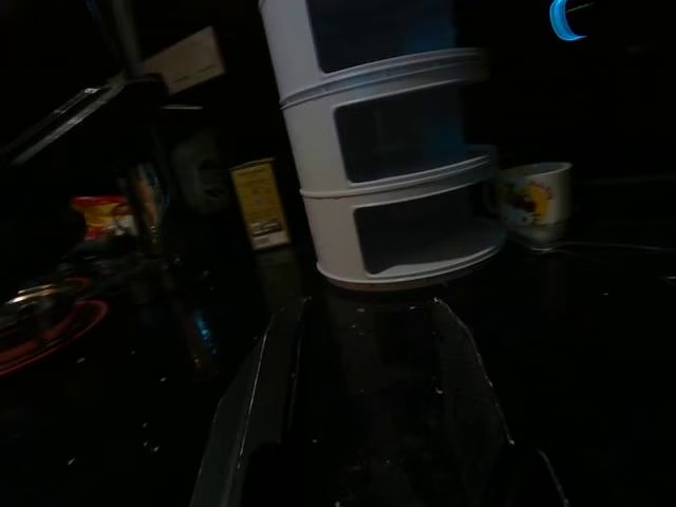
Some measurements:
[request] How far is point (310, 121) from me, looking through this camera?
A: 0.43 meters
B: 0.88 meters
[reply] A
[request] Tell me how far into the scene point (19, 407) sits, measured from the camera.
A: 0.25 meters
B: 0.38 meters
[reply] B
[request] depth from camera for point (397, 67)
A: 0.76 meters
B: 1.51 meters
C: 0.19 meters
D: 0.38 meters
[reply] D
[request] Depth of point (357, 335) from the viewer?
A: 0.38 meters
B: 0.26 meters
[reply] A
